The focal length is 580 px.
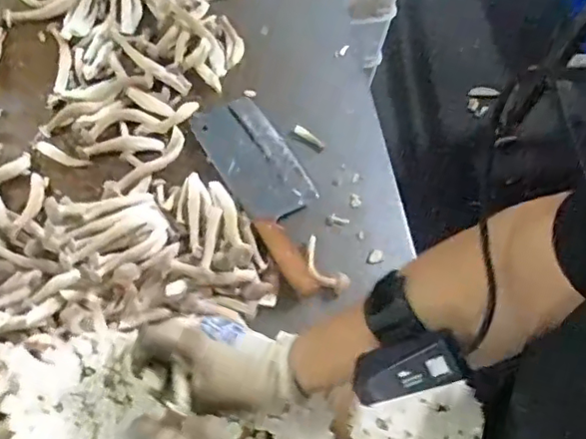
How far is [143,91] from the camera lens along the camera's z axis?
0.81 metres

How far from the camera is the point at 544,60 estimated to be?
1615mm

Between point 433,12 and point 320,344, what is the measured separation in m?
1.41

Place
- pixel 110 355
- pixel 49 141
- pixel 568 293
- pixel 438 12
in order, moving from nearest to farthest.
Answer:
1. pixel 568 293
2. pixel 110 355
3. pixel 49 141
4. pixel 438 12

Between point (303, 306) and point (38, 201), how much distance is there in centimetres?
37.0

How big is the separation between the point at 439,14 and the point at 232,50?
0.99m

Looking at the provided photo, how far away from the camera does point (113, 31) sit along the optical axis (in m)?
0.84

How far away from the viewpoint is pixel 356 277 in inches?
29.16

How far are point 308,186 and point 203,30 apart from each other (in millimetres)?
283

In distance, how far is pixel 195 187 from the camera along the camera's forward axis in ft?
2.52

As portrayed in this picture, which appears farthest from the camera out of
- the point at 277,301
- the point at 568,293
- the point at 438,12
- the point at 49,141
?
the point at 438,12

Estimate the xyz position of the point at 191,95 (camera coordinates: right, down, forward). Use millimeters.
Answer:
(-147, -179, 829)

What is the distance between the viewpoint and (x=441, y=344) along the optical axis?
0.36 metres

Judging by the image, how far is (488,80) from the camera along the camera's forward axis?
1713 millimetres

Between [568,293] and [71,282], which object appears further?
[71,282]

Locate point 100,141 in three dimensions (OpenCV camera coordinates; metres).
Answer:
(-0.264, -0.107, 0.788)

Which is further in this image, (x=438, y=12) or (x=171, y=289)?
(x=438, y=12)

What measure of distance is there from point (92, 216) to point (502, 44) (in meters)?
1.34

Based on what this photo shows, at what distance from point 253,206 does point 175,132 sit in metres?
0.15

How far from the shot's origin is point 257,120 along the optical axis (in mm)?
826

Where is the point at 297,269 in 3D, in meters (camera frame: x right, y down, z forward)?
(0.006, 0.064, 0.730)

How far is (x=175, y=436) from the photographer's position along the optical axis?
42.3cm

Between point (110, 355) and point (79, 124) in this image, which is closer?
point (110, 355)
